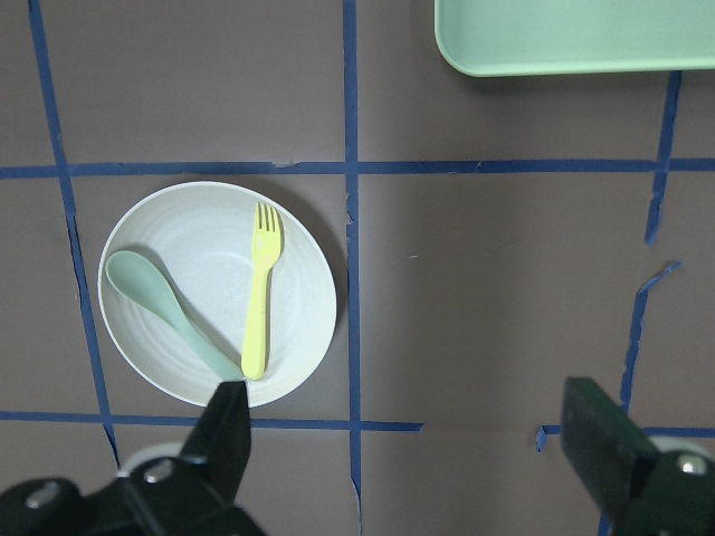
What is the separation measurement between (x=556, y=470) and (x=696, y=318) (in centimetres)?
18.2

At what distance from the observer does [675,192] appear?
0.402 m

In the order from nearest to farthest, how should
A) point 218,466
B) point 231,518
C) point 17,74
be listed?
point 231,518, point 218,466, point 17,74

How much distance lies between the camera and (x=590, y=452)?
0.125m

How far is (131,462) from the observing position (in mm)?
509

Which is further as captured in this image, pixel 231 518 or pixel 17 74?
pixel 17 74

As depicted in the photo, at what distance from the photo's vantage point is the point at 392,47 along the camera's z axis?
382mm

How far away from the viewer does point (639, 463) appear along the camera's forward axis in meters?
0.107

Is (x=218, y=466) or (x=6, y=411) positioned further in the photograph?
(x=6, y=411)

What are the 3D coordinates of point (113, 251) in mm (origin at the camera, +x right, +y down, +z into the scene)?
(-205, -12, 422)

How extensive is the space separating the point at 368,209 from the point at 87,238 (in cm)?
24.0

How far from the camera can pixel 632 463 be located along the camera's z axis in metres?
0.107

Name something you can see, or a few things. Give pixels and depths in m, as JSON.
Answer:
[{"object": "pale-yellow fork", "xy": [259, 293], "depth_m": 0.436}]

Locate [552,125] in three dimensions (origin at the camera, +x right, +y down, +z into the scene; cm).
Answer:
(14.0, -10.6, 39.3)

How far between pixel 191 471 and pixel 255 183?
1.112 ft

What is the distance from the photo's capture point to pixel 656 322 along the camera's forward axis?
0.434 metres

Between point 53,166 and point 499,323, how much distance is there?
391mm

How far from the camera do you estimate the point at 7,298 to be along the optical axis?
46.4 cm
